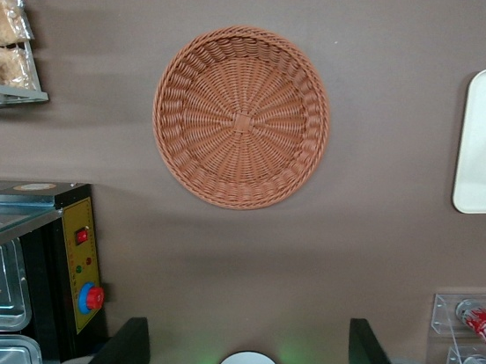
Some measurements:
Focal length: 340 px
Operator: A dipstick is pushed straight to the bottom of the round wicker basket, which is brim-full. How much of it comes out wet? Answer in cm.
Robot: 4
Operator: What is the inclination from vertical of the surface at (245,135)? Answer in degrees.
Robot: 89
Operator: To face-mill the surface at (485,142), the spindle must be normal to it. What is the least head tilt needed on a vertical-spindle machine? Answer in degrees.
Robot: 1
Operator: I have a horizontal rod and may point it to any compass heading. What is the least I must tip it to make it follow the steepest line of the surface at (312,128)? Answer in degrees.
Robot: 56
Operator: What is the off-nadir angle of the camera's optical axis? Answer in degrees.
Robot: 11
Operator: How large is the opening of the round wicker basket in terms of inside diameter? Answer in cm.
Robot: 27
